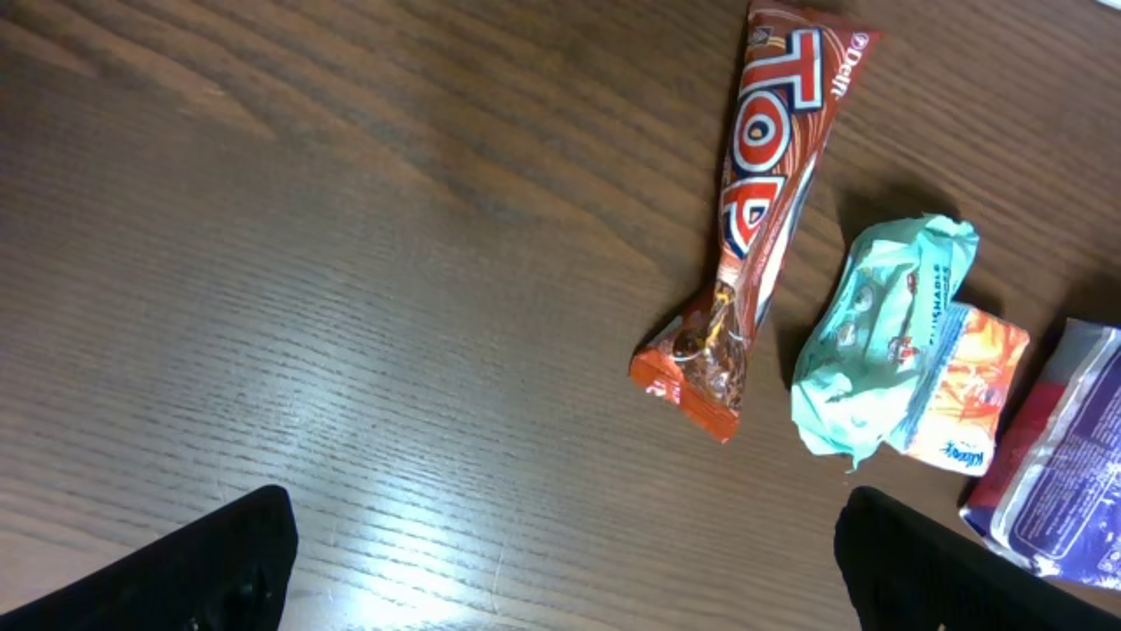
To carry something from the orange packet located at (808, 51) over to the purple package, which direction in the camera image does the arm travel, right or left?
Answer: Right
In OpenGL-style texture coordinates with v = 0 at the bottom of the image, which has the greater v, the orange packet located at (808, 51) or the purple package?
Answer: The orange packet
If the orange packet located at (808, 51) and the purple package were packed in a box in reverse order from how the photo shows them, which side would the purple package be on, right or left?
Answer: Left
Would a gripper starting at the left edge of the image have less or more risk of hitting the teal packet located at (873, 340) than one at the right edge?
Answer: Less
